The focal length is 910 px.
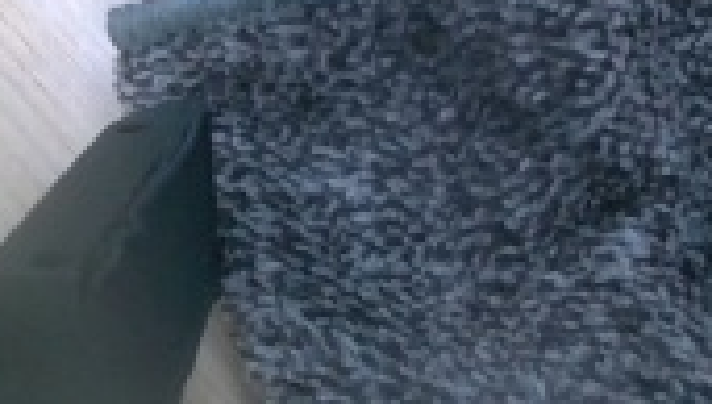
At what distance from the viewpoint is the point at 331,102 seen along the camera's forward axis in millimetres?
102

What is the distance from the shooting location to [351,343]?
0.316 ft

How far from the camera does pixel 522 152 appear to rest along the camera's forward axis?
0.329ft

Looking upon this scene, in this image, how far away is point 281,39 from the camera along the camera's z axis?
0.329ft

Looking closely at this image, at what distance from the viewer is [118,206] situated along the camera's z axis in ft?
0.248

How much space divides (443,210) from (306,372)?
0.023 m

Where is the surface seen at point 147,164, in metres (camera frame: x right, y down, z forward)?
(-0.019, -0.004, 0.083)

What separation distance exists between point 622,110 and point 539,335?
26 mm

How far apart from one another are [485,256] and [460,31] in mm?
25

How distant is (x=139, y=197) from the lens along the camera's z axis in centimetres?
7.7

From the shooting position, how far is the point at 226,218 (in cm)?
9.9

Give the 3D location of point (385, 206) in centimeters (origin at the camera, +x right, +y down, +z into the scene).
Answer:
(0.3, 0.0, 10.0)

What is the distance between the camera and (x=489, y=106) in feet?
0.332

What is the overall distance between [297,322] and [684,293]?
0.135 ft

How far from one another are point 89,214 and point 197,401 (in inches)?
1.27

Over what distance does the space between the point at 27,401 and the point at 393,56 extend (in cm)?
5.3

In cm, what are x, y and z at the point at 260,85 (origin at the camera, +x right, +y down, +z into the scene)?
(-1.1, -1.3, 10.1)

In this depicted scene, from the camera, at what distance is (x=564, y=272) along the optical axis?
9.8 cm
